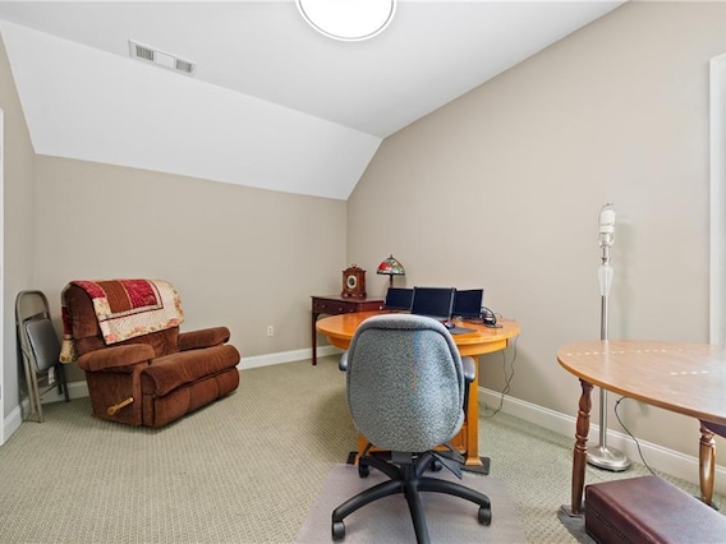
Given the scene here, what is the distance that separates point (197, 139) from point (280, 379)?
2439 mm

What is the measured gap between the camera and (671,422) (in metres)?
1.71

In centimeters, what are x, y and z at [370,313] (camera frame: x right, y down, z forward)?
(7, 37, 303)

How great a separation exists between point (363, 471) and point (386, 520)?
1.05ft

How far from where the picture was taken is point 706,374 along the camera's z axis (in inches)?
41.3

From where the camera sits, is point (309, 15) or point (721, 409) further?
point (309, 15)

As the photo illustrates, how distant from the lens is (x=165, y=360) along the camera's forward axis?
2474mm

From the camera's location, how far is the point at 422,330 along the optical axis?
1.24 metres

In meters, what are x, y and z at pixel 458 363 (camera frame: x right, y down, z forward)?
(0.37, 0.35, 1.29)

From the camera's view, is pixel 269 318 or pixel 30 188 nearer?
pixel 30 188

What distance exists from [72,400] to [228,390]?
1.30 meters

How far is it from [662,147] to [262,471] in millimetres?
2791

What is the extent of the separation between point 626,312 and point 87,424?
362 centimetres

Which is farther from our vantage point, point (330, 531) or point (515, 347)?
point (515, 347)

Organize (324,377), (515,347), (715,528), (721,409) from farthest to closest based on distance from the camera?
1. (324,377)
2. (515,347)
3. (715,528)
4. (721,409)

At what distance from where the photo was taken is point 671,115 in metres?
1.71

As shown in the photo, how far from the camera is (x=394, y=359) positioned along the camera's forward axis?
1.26 meters

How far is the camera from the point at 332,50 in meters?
2.33

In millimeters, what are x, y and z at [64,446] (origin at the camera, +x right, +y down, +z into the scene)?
(-1825, 1072, 2174)

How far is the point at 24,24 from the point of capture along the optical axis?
224 centimetres

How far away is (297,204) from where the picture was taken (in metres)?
4.19

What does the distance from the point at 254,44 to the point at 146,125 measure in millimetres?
1353

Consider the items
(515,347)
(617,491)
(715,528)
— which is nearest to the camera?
(715,528)
